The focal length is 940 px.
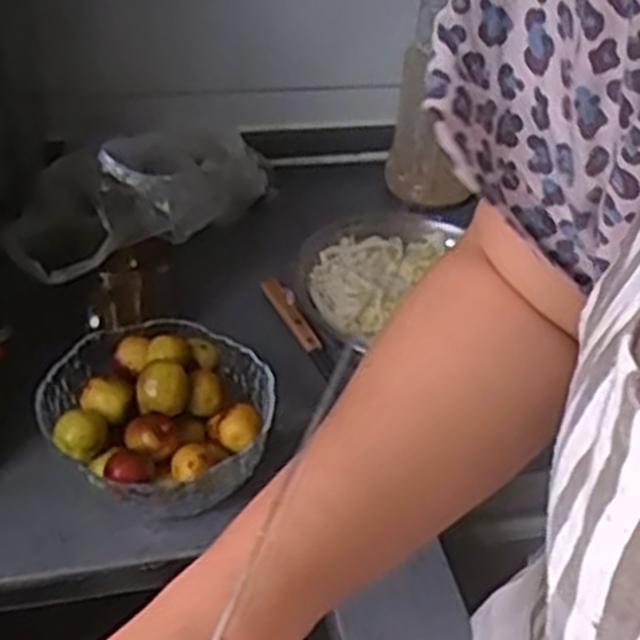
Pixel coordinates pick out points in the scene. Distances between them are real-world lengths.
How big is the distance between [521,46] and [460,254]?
10.6 centimetres

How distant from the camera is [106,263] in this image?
2.374 feet

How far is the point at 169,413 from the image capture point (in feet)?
2.113

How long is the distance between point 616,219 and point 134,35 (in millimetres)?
867

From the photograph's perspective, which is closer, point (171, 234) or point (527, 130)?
point (527, 130)

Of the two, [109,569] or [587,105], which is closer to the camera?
[587,105]

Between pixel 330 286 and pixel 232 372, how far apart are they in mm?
130

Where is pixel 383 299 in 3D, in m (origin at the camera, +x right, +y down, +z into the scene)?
(0.053, -0.017, 0.789)

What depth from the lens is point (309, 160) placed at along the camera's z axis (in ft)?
3.350

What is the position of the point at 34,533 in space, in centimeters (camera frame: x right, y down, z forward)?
(-19.2, 14.3, 63.2)

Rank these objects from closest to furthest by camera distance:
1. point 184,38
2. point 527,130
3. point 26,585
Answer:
point 527,130 → point 26,585 → point 184,38

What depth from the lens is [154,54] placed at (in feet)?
3.558

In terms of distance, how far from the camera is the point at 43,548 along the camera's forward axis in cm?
62.4

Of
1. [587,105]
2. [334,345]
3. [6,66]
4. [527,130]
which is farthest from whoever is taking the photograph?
[6,66]

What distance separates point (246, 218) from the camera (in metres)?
0.926

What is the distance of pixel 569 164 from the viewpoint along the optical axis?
31.0 centimetres

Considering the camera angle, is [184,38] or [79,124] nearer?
[79,124]

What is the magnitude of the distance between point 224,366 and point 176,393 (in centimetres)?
8.2

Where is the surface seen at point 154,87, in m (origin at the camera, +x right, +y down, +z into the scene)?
(-0.189, -0.267, 1.089)

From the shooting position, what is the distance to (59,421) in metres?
0.632

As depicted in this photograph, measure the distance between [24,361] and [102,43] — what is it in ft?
1.461

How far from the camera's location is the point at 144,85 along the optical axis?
1.074 meters

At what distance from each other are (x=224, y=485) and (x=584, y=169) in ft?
1.309
